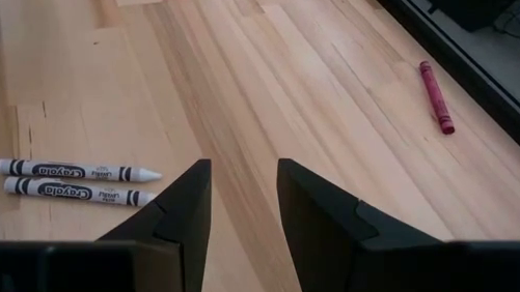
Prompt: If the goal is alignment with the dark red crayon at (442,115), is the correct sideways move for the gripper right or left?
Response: right

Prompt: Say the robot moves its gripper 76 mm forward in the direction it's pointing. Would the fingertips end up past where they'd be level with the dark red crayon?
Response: no

